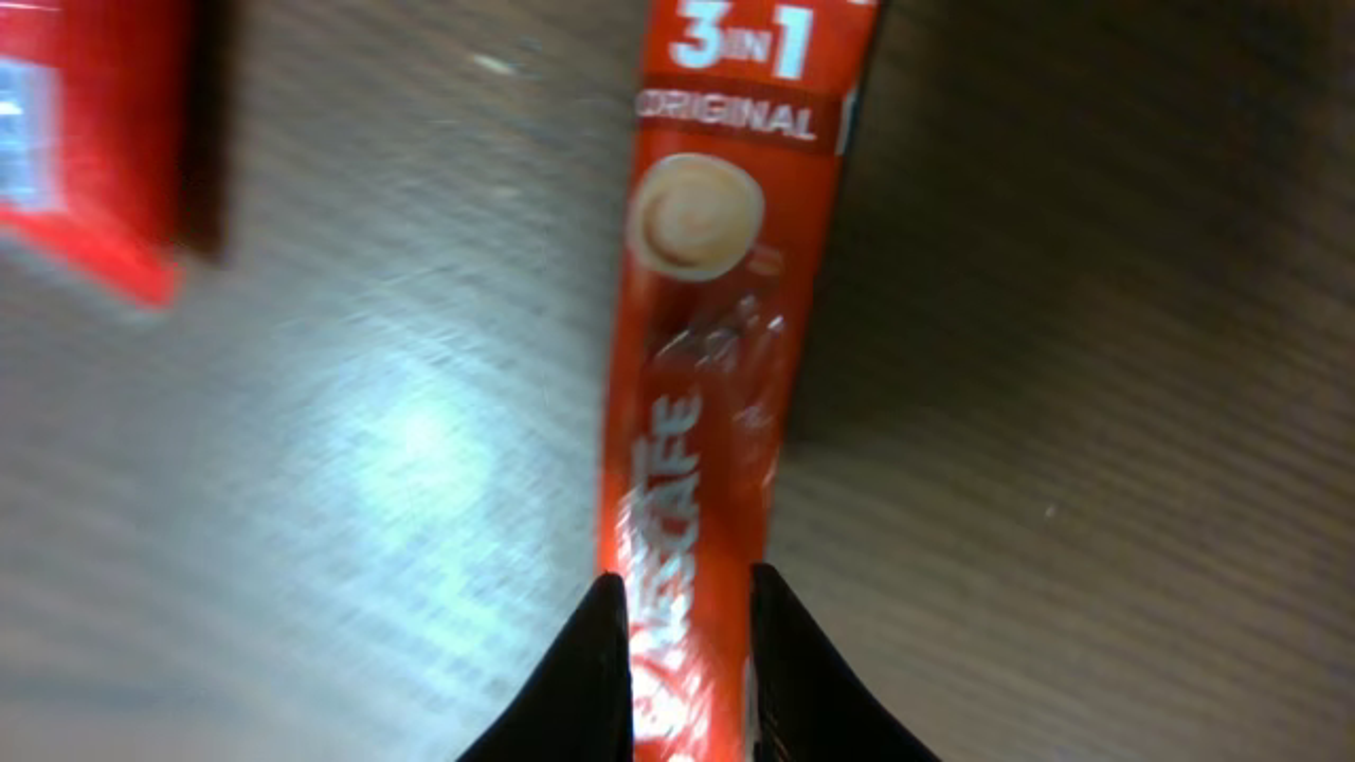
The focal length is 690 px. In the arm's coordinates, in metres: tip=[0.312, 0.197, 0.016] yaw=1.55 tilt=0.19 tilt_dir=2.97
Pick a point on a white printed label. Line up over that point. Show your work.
White printed label: pixel (39, 200)
Spot straight below the gripper: (669, 611)
Offset right in the image ≈ -0.080 m
Offset up in the image ≈ 0.057 m
Image right, in the arm's axes = (cos(yaw), sin(yaw)) = (cos(1.55), sin(1.55)) = (0.021, 1.000)
Image up, in the arm's axes = (-sin(yaw), cos(yaw)) = (-1.000, 0.021)
Move = offset right · image right + offset up · image up = -0.080 · (0.021, 1.000) + 0.057 · (-1.000, 0.021) = (-0.059, -0.079) m
Target = tip + move = (0.312, 0.197) + (-0.059, -0.079) = (0.253, 0.118) m
Length of the move = √((-0.059)² + (-0.079)²) = 0.099 m
Lined up to begin with (within 0.02 m)? 0.099 ≥ 0.02, so no
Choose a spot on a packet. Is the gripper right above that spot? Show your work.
Packet: pixel (746, 102)
Spot straight below the gripper: (669, 611)
Offset right in the image ≈ 0.010 m
Offset up in the image ≈ 0.069 m
Image right, in the arm's axes = (cos(yaw), sin(yaw)) = (cos(1.55), sin(1.55)) = (0.021, 1.000)
Image up, in the arm's axes = (-sin(yaw), cos(yaw)) = (-1.000, 0.021)
Move = offset right · image right + offset up · image up = 0.010 · (0.021, 1.000) + 0.069 · (-1.000, 0.021) = (-0.069, 0.011) m
Target = tip + move = (0.312, 0.197) + (-0.069, 0.011) = (0.243, 0.208) m
Length of the move = √((-0.069)² + 0.011²) = 0.070 m
Lined up (within 0.02 m)? 0.070 ≥ 0.02, so no
